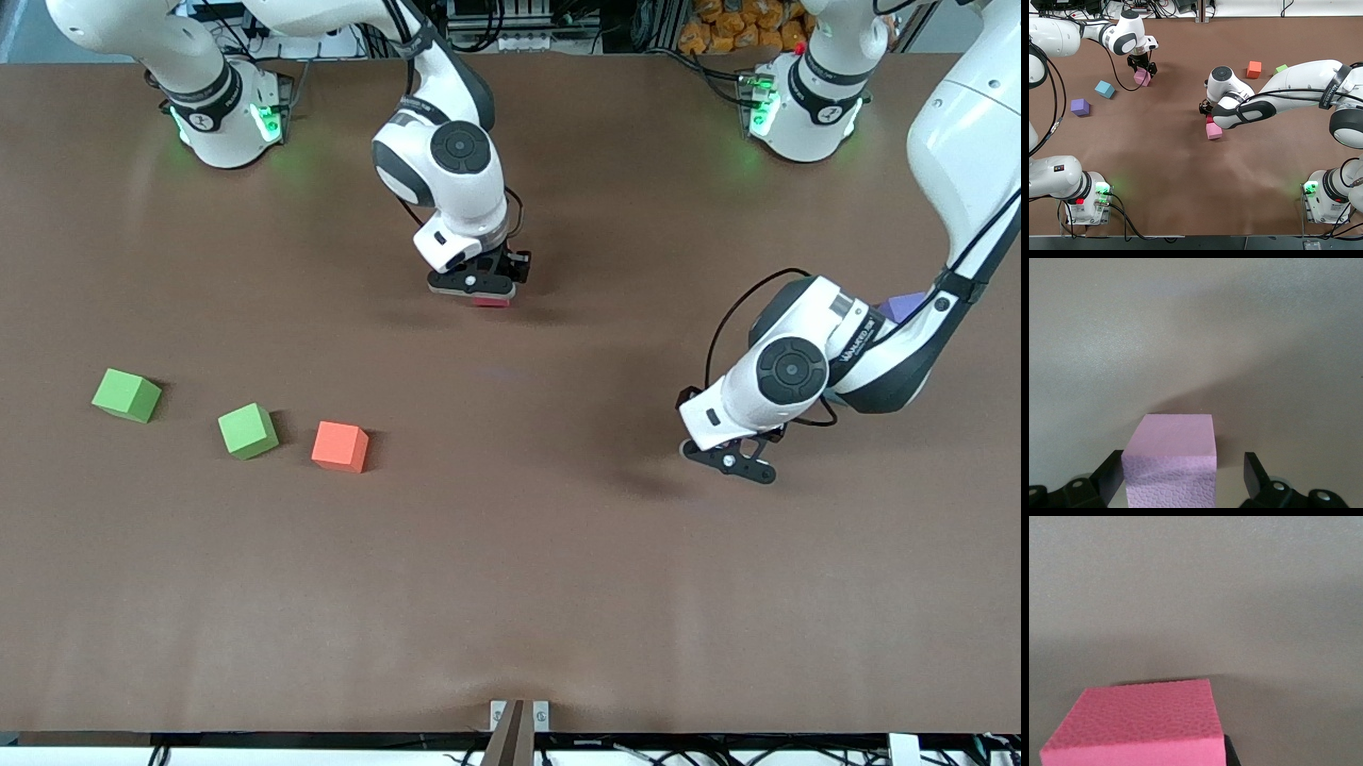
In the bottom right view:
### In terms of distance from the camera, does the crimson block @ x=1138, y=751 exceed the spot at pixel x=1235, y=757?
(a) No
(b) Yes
a

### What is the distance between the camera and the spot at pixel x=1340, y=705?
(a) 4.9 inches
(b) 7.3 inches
b

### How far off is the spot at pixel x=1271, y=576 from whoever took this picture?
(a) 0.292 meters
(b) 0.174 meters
b

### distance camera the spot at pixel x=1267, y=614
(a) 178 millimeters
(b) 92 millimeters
a

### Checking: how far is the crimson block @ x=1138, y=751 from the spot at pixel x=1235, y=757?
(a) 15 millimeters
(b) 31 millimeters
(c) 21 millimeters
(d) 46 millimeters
d

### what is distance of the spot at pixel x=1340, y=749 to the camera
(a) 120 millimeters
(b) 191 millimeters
b

